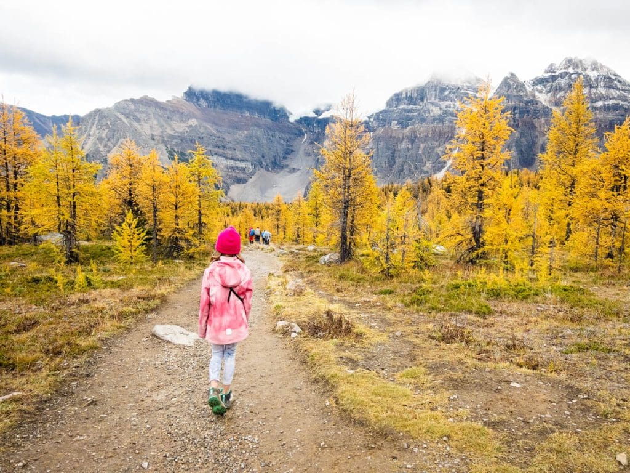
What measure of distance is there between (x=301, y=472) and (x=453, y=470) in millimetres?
1916

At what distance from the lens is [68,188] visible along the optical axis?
20.7m

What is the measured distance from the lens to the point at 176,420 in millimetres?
5199

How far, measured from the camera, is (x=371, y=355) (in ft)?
25.4

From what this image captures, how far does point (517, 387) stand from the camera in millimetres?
5883

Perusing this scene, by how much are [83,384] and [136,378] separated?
97 cm

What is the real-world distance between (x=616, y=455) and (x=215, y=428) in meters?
5.55

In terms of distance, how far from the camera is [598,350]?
7.36 m

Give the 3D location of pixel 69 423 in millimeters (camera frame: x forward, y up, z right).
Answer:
(5141, -3099, -4068)

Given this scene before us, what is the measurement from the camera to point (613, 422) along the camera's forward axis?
4703 millimetres

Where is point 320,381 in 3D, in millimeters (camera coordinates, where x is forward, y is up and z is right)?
(6410, -2998, 121)

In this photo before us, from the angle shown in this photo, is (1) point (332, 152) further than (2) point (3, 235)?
No

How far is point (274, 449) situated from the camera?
4508 millimetres

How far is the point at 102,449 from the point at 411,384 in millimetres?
5297

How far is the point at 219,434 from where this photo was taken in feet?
15.9

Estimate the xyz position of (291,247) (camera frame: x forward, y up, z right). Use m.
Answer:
(40.28, -1.40, -3.00)

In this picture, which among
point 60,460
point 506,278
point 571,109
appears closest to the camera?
point 60,460

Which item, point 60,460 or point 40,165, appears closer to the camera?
point 60,460

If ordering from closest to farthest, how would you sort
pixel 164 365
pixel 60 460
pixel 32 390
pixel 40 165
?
pixel 60 460 < pixel 32 390 < pixel 164 365 < pixel 40 165

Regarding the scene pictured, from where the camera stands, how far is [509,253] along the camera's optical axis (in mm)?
17812

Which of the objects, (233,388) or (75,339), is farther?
(75,339)

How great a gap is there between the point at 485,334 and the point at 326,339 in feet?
14.9

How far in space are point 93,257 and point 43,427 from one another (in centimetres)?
2256
